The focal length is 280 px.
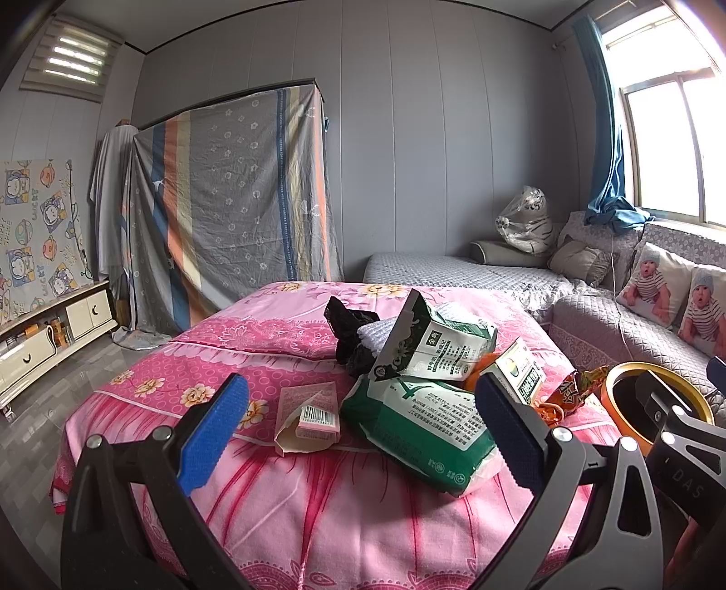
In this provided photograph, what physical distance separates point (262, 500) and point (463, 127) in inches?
94.23

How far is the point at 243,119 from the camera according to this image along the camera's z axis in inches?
53.61

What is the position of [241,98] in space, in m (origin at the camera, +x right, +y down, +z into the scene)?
(-0.771, -1.242, 1.318)

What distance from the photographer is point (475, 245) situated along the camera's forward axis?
1.935 m

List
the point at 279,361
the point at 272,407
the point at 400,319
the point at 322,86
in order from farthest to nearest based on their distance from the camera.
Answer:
the point at 322,86, the point at 279,361, the point at 272,407, the point at 400,319

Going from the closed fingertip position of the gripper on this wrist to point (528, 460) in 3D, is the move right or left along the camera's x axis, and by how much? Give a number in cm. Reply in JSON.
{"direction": "right", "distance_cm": 4.8}

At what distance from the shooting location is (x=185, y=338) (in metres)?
0.454

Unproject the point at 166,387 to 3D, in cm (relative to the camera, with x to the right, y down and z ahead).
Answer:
(-27.3, 12.9, 30.2)

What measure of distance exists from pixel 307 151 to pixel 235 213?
1.885 ft

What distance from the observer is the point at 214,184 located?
147.7cm

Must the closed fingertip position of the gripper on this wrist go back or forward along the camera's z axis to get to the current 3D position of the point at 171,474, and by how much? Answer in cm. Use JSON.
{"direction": "back", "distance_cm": 8.5}

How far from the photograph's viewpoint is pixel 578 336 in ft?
3.014

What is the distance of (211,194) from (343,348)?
1.608m

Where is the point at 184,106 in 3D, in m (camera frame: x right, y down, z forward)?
(-1.633, -1.729, 1.721)

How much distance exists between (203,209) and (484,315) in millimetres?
1708

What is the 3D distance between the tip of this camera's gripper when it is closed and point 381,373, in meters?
0.121

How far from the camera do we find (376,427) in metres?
0.223

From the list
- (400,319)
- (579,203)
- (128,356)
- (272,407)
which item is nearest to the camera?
(400,319)

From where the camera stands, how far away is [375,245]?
212.1 cm

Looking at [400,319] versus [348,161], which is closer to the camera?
[400,319]

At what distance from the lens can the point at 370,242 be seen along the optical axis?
2.114 m

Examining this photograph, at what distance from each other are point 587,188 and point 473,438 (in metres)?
2.748

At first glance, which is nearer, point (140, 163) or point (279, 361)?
point (279, 361)

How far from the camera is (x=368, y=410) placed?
0.241 m

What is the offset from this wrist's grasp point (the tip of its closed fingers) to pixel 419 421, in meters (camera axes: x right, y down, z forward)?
(0.044, 0.064, 0.069)

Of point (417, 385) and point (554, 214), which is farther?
point (554, 214)

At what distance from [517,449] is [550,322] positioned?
54.61 inches
